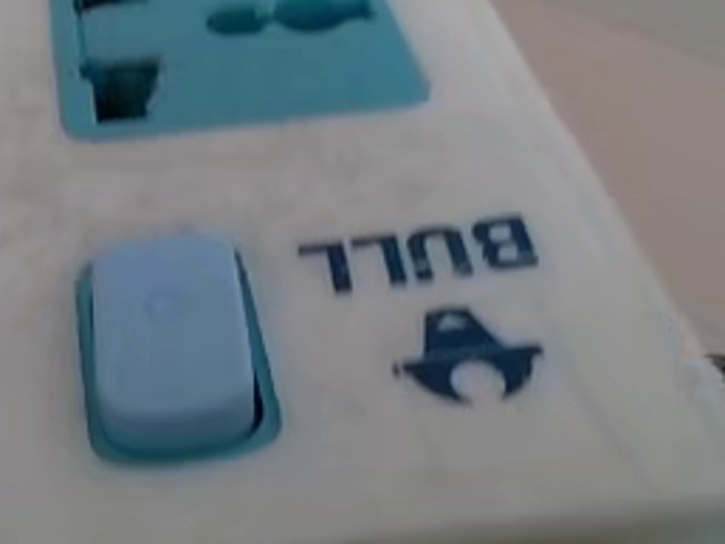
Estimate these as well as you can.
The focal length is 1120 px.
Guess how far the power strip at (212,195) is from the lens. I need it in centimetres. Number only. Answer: 8.2
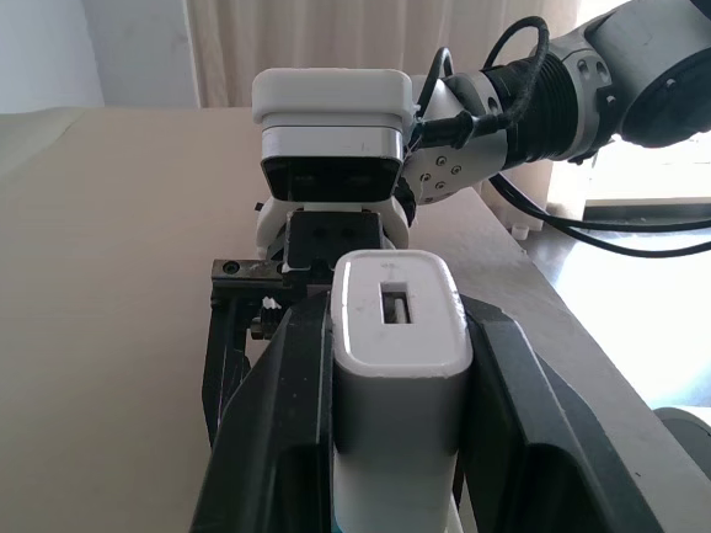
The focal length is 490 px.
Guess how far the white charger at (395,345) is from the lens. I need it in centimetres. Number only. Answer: 7.6
